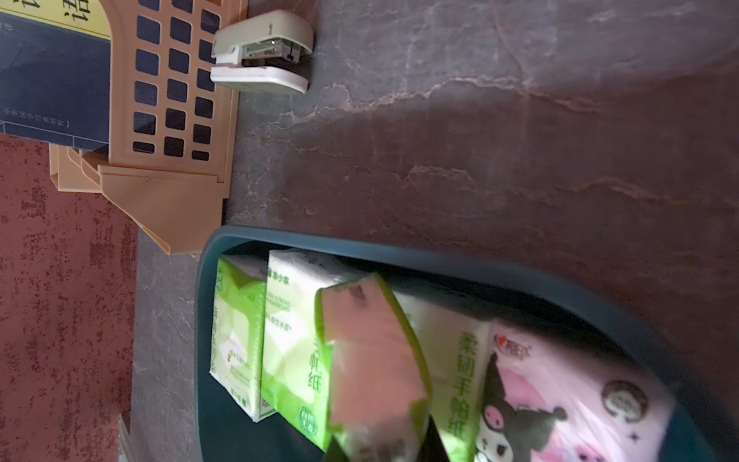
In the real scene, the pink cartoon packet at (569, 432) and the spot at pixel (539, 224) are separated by 71 mm, point to point.
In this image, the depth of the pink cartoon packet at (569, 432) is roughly 97 mm.
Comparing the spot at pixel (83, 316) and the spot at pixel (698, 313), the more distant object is the spot at pixel (83, 316).
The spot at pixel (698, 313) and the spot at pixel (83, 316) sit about 756 mm from each other.
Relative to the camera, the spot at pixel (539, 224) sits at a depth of 136 mm.
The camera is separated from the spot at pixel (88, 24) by 276 mm.
